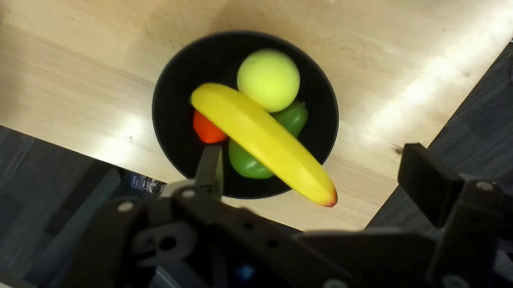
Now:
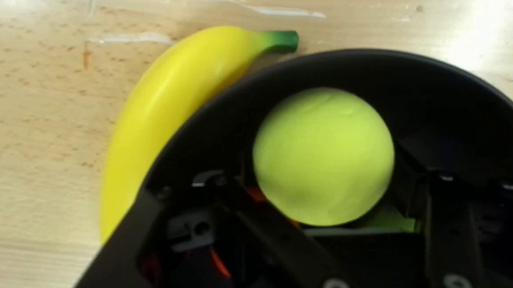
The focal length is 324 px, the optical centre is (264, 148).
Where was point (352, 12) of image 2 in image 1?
out of view
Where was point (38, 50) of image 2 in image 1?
out of view
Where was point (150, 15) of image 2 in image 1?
out of view
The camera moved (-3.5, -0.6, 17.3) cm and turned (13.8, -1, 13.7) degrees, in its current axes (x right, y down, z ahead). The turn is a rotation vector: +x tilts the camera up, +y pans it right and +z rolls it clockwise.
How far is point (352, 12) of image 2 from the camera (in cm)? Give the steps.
Match in image 1: out of view, so can't triangulate
Depth by eye ≈ 18.3 cm
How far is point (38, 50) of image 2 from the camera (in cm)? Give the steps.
Match in image 1: out of view, so can't triangulate
Depth by eye ≈ 17.9 cm
